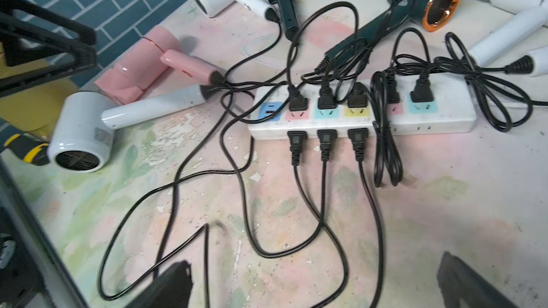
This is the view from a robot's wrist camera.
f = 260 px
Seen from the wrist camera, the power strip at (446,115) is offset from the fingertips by 6.6 inches to the right.
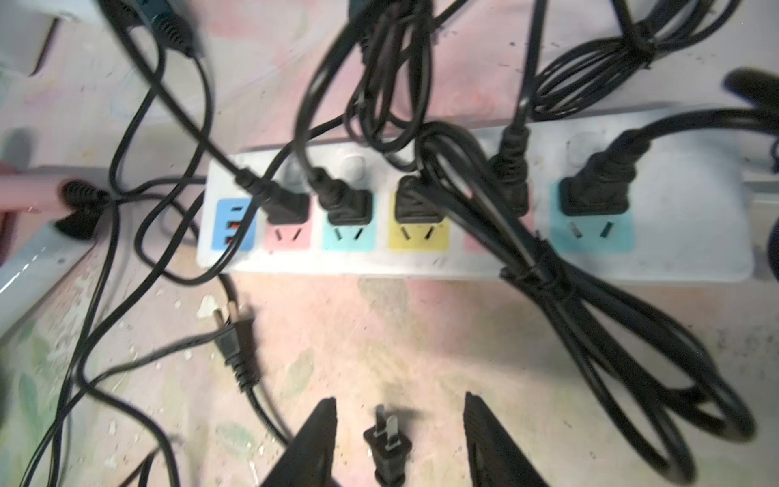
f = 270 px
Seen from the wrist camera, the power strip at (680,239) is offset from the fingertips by 5.2 inches to the right.
